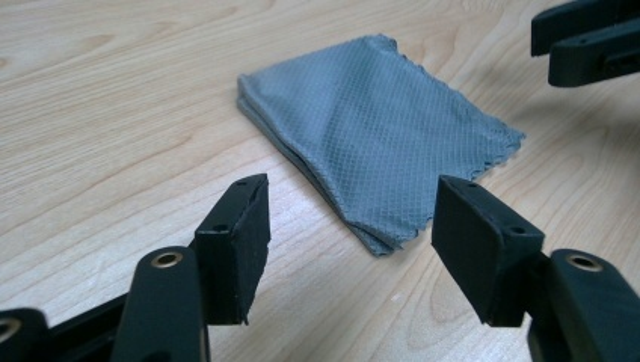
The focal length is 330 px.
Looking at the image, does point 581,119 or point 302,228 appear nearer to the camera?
point 302,228

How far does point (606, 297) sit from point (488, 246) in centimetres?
2.1

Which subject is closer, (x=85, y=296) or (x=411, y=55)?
(x=85, y=296)

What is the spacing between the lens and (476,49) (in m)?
0.259

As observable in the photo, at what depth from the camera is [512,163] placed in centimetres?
18.5

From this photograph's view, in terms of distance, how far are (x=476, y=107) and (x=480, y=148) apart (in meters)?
0.037

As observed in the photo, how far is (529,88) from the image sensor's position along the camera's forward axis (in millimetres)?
236

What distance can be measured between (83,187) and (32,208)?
0.018 meters

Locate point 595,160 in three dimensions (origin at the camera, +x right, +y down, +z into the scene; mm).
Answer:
(169, -13, 200)

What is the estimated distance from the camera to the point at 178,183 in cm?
14.0

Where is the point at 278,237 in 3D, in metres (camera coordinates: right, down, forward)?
(-0.017, 0.023, 0.133)

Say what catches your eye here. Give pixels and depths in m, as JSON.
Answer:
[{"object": "cloth", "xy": [378, 128], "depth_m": 0.177}]

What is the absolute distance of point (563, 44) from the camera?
0.524ft

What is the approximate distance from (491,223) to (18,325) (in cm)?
8.9

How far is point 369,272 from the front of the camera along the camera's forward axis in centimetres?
13.1

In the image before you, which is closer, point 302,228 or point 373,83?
point 302,228

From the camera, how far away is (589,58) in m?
0.156

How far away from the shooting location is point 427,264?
13.8 centimetres
